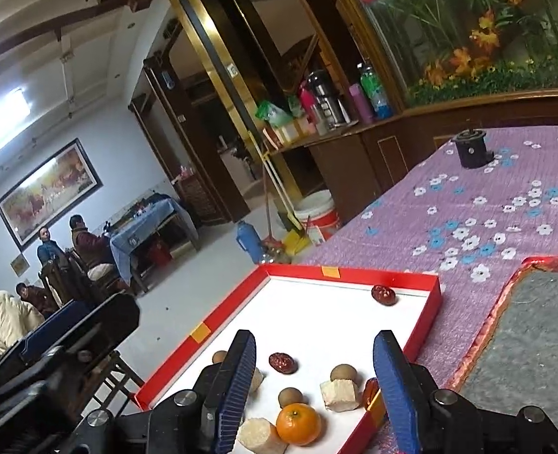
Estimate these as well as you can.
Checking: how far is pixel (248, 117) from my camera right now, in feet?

7.5ft

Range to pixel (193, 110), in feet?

12.2ft

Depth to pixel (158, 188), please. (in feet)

15.8ft

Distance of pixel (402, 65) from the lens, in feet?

4.4ft

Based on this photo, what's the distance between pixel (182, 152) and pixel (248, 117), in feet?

8.2ft

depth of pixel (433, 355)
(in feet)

0.7ft

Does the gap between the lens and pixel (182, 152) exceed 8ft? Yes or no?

yes

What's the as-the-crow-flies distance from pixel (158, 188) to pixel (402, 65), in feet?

14.2ft

